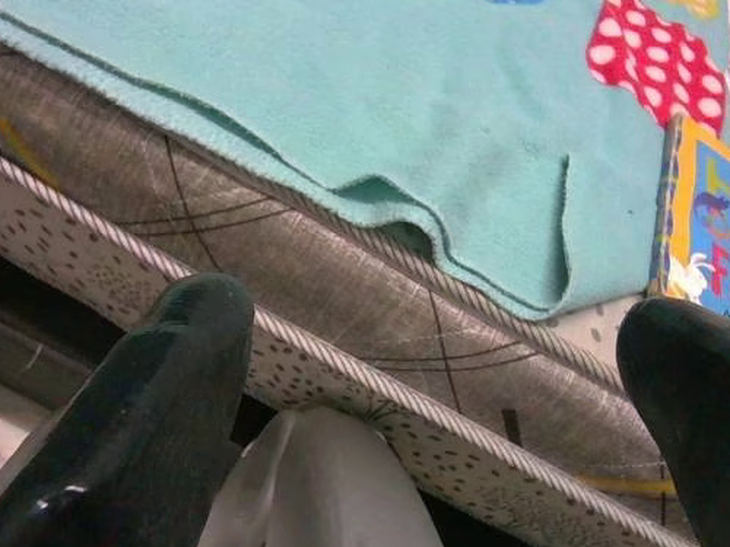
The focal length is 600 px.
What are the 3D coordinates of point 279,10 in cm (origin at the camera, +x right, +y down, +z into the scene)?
(-4.7, -14.5, 32.8)

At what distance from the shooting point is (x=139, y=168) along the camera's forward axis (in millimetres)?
279

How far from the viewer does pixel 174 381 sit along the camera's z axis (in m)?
0.07

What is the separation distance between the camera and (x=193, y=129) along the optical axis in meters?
0.27

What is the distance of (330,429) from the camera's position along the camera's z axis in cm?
31.0

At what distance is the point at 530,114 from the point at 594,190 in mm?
64

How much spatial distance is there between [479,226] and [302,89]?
0.382 feet

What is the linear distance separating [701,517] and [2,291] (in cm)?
42.1

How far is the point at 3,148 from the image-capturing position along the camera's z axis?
0.29 metres

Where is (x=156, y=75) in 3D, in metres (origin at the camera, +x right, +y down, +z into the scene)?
(-0.095, -0.091, 0.276)

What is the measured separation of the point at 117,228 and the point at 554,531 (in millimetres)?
305

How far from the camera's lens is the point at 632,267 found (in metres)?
0.34

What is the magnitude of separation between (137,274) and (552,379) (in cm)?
22.4

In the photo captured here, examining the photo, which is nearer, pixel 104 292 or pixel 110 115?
pixel 110 115

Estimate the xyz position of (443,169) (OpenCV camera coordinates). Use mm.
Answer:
(43, -56, 317)

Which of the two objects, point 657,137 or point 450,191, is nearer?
point 450,191

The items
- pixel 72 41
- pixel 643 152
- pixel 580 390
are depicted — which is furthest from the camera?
pixel 643 152

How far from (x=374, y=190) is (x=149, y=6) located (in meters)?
0.14

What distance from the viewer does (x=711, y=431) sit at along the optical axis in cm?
7.4

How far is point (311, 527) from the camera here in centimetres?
24.1

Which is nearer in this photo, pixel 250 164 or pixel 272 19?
pixel 250 164

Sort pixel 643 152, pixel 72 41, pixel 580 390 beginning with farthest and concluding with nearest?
pixel 643 152 > pixel 580 390 > pixel 72 41

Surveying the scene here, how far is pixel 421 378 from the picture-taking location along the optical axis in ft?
1.02
